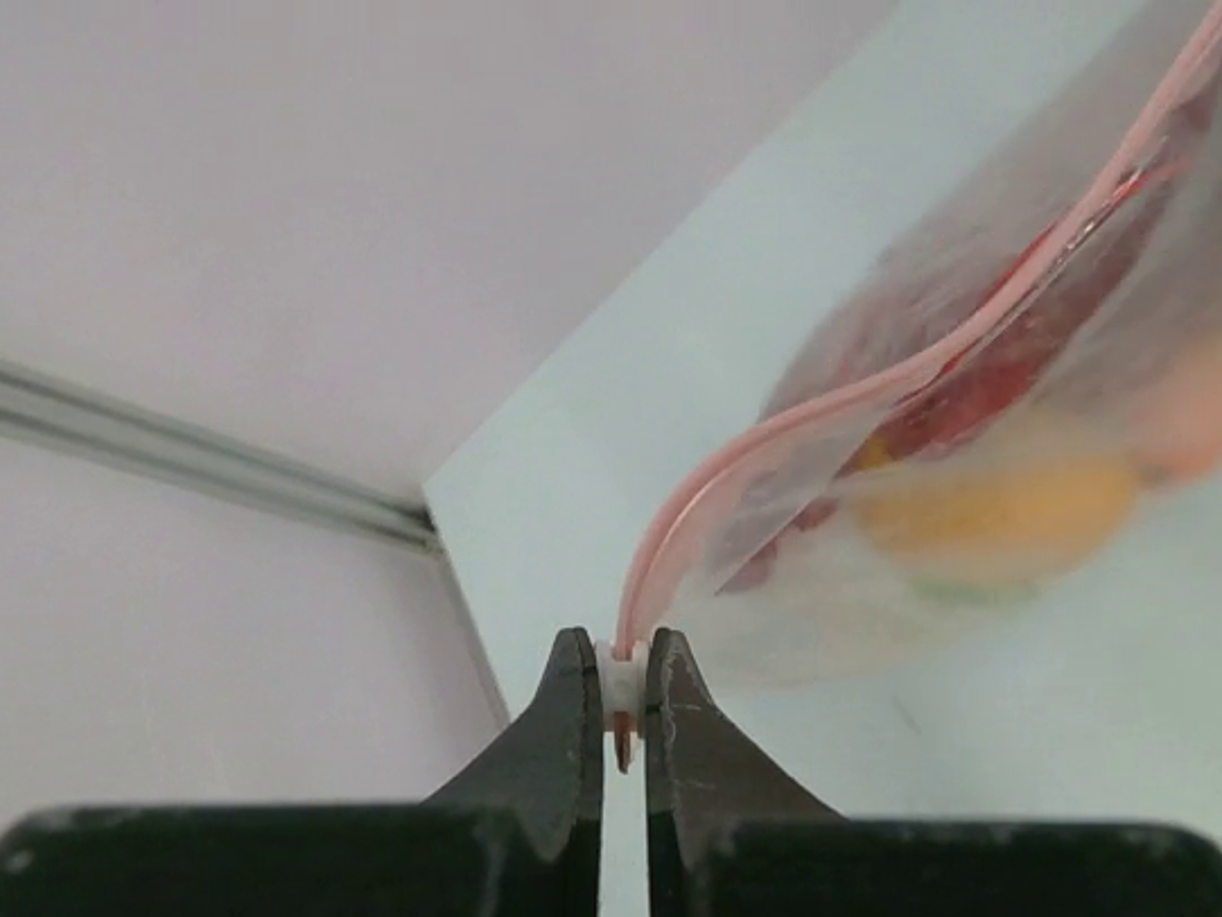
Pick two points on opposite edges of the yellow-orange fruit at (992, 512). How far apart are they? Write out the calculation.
Actual size ≈ 12.5 cm
Edges: (890, 556), (1125, 457)
Size in pixels = √((1125 − 890)² + (556 − 457)²) = 255 px
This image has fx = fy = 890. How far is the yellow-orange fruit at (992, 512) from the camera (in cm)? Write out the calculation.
Depth = focal length × actual size ÷ size in pixels = 890 × 12.5 ÷ 255 = 43.6 cm
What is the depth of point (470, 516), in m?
0.707
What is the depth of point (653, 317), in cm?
64.5
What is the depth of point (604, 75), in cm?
54.0
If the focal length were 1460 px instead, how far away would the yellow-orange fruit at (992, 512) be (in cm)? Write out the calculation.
Depth = focal length × actual size ÷ size in pixels = 1460 × 12.5 ÷ 255 = 71.6 cm
